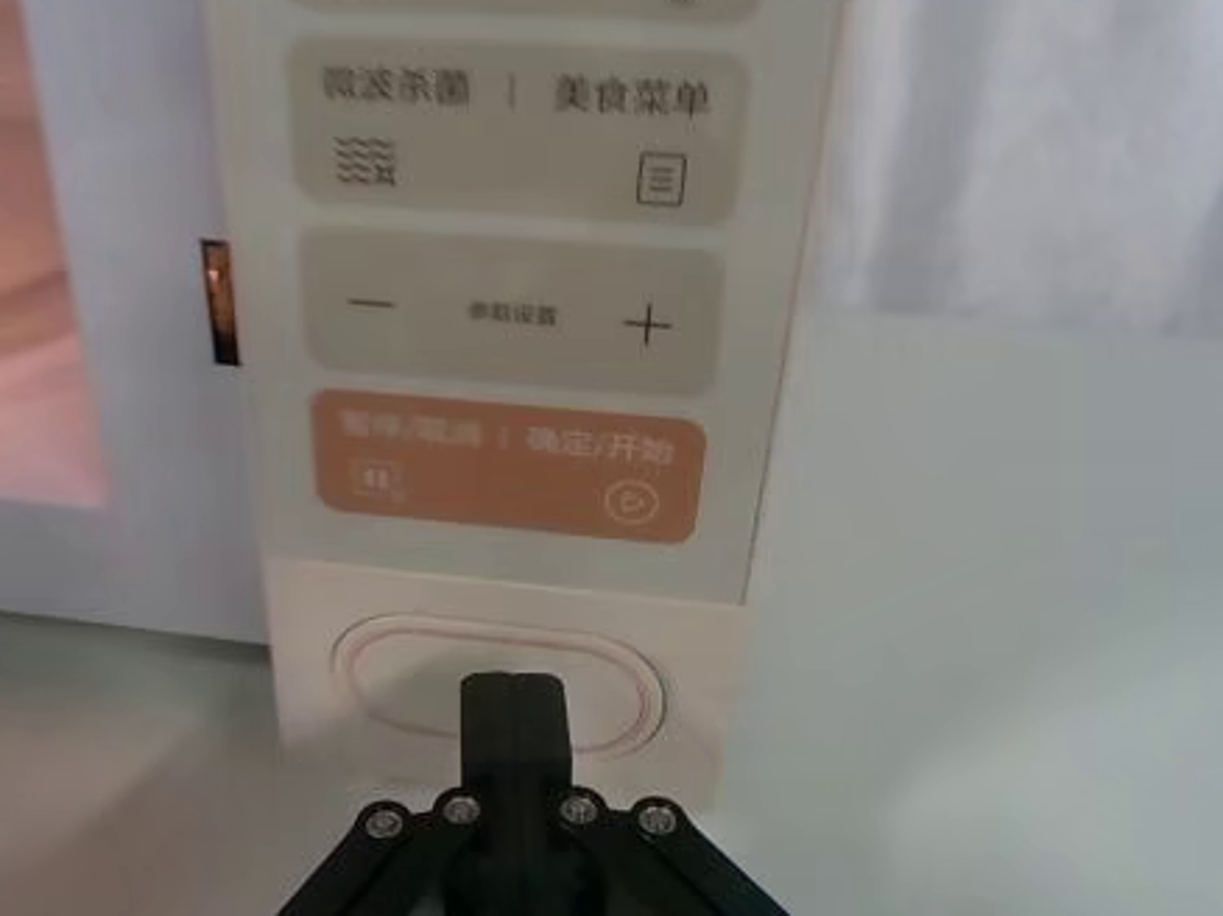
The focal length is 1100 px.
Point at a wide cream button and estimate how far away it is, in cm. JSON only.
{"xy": [420, 677], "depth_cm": 18.9}
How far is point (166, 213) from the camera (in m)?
0.17
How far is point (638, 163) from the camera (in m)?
0.14
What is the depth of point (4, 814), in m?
0.21
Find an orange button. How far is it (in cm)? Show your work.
Location: (506, 464)
Opposite edges: (313, 449), (700, 484)
Apparent span = √((700 - 313)² + (484 - 449)²) = 389 px
Real span ≈ 5.8 cm
Depth = focal length · real span / apparent span = 1100 · 5.8 / 389 = 16.4 cm
